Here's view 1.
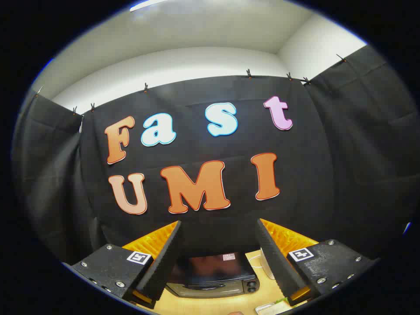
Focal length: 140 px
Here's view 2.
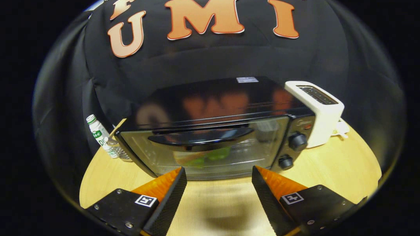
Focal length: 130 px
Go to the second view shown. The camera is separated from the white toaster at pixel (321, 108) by twenty-one centimetres.
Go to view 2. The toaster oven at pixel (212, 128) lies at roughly fifteen centimetres from the camera.
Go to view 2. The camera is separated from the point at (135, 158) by twenty centimetres.
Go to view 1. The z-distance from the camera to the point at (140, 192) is seventy-two centimetres.
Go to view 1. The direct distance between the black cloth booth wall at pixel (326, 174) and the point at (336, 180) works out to ten centimetres.
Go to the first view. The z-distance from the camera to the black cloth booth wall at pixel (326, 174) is seventy-three centimetres.
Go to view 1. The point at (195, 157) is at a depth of seventy-six centimetres.
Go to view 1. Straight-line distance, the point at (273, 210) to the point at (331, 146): sixty-seven centimetres.
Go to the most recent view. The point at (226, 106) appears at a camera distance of eighteen centimetres.
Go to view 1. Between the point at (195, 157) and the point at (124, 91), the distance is ninety-nine centimetres.
